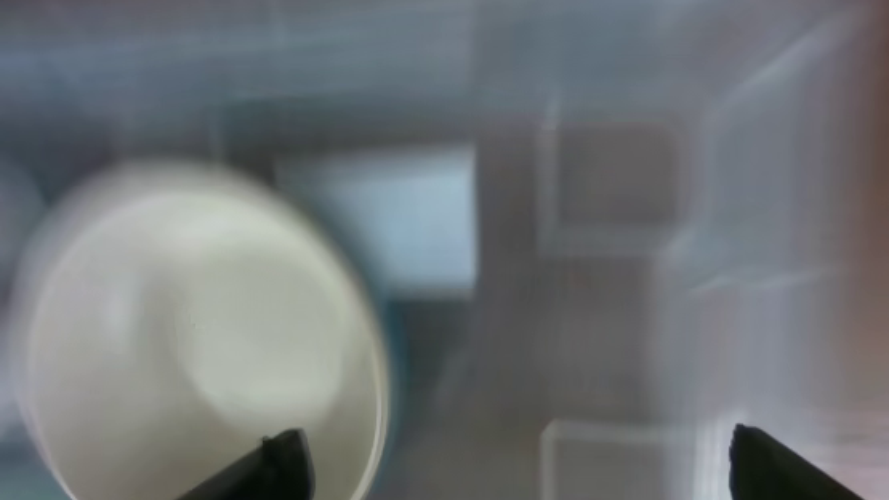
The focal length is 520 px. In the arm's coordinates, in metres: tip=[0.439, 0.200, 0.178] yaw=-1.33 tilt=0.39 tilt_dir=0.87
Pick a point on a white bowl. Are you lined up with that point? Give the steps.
White bowl: at (197, 342)
Going straight down, the gripper lands at: (593, 294)
Offset right in the image ~ -0.230 m
Offset up in the image ~ -0.033 m
Image right, in the arm's axes = (cos(yaw), sin(yaw)) = (cos(-1.33), sin(-1.33)) = (0.238, -0.971)
Image up, in the arm's axes = (-sin(yaw), cos(yaw)) = (0.971, 0.238)
Move = offset right * image right + offset up * image up = -0.230 * (0.238, -0.971) + (-0.033) * (0.971, 0.238) = (-0.087, 0.215) m
Goal = tip + move = (0.439, 0.200) + (-0.087, 0.215) = (0.352, 0.415) m
Distance to move = sqrt((-0.087)**2 + 0.215**2) = 0.232 m
Lined up (within 0.02 m)? 0.232 >= 0.02, so no
